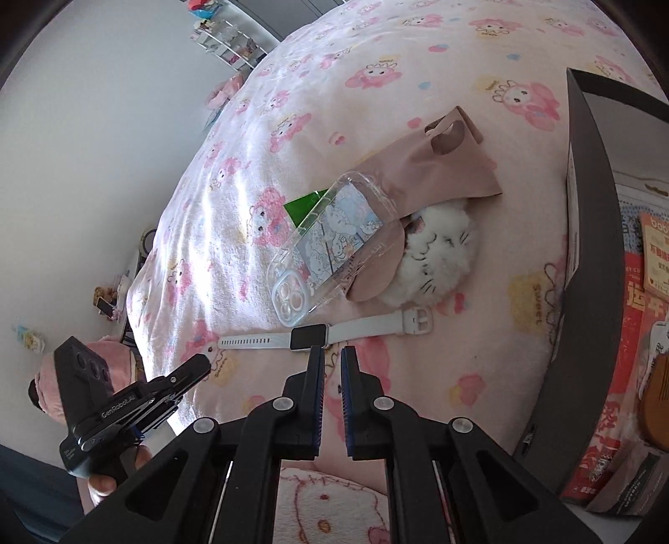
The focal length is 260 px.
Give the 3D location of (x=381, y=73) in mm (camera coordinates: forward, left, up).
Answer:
(270, -72, 305)

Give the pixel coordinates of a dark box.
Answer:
(593, 260)

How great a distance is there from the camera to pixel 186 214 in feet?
1.50

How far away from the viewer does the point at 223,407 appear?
23.6 centimetres

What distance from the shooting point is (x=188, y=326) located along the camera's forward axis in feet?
1.06

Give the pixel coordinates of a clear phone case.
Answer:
(330, 247)

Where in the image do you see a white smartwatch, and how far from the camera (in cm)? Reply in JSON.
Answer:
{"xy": [309, 337], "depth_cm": 22.6}

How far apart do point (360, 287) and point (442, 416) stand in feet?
0.38

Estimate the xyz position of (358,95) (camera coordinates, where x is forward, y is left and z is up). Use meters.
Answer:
(0.282, -0.038, 0.263)

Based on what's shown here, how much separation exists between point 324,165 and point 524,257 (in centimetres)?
23.3

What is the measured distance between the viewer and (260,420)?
0.224ft

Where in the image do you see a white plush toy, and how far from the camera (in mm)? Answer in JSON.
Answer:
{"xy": [435, 260], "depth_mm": 162}

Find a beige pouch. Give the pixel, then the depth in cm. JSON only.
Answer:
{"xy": [435, 176], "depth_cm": 16.8}

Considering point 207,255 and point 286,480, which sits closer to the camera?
point 286,480

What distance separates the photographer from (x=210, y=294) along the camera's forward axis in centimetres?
32.3

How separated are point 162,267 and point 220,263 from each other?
0.28m

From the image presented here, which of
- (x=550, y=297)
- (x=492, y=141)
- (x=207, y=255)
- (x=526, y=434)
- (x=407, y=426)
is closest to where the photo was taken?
(x=407, y=426)

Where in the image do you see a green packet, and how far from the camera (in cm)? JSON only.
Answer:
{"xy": [302, 206], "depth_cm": 26.3}

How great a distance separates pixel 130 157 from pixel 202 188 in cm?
164.4

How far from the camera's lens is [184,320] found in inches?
13.12

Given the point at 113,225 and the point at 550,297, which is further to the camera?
the point at 113,225

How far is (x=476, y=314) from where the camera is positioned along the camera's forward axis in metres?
0.15

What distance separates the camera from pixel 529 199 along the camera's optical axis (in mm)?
145
